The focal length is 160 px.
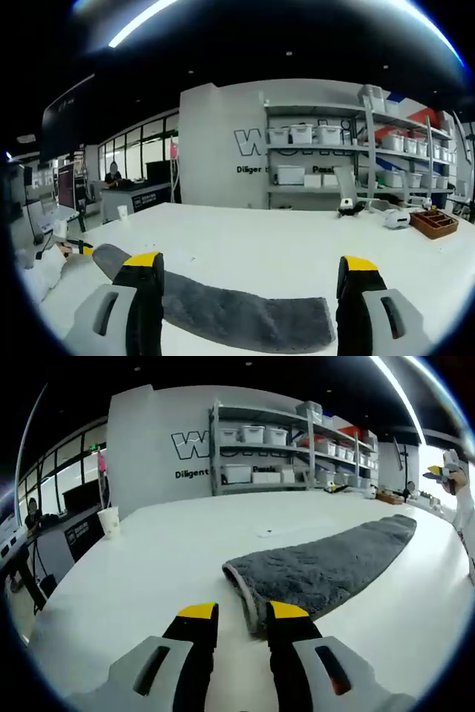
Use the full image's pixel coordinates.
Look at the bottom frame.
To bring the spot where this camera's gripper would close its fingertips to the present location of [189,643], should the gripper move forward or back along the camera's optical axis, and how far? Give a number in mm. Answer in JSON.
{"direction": "back", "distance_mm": 64}

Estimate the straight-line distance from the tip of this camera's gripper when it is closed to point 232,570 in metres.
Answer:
0.046

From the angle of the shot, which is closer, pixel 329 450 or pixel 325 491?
pixel 325 491

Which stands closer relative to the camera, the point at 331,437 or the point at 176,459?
the point at 176,459

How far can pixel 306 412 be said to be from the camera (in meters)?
1.967

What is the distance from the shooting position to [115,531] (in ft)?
1.120

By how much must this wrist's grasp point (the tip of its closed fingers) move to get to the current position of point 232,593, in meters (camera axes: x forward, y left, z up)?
(0.053, 0.006, -0.020)

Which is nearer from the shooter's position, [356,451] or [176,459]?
[176,459]

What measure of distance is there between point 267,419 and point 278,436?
58.4 centimetres

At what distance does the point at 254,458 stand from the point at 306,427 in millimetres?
1266

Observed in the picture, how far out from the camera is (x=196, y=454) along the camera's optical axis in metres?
2.158

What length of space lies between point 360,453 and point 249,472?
2.841 meters

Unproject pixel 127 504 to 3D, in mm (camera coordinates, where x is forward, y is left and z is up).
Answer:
(1939, 1738, 448)

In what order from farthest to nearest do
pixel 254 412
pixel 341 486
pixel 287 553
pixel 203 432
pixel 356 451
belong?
pixel 356 451, pixel 203 432, pixel 254 412, pixel 341 486, pixel 287 553

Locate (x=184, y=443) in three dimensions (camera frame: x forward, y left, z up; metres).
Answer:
(2.030, 0.848, 1.396)

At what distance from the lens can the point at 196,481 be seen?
2317mm

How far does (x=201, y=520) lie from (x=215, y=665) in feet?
1.312

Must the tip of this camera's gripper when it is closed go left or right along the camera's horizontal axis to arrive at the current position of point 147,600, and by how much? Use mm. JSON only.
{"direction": "left", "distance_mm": 113}

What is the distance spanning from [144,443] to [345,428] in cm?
475.6

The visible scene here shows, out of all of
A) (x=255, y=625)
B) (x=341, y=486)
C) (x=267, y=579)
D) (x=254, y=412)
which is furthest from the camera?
(x=254, y=412)

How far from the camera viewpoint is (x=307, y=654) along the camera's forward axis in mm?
53

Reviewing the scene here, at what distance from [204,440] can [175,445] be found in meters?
0.461

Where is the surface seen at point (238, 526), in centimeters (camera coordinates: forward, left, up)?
(38.9, 0.4, 1.7)

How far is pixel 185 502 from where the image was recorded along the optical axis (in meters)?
0.738

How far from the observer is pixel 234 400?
1.974 m

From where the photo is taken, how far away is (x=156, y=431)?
1.767m

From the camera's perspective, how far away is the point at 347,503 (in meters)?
0.661
